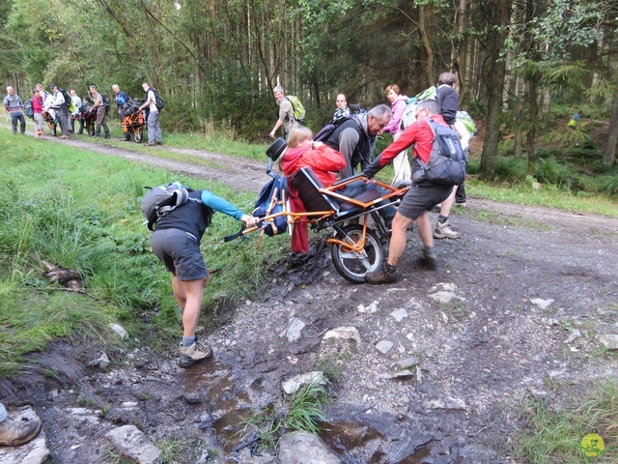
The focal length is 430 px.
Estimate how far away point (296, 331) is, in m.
4.62
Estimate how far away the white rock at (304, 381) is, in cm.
381.6
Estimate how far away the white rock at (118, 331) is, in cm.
464.1
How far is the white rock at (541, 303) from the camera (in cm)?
443.8
